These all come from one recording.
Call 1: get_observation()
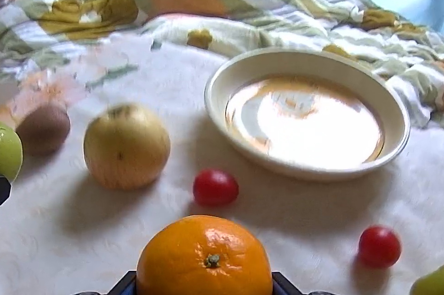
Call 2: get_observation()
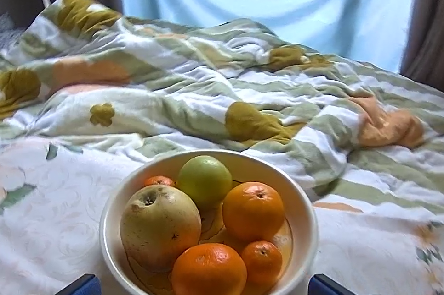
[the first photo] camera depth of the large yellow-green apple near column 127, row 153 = 24.4 cm
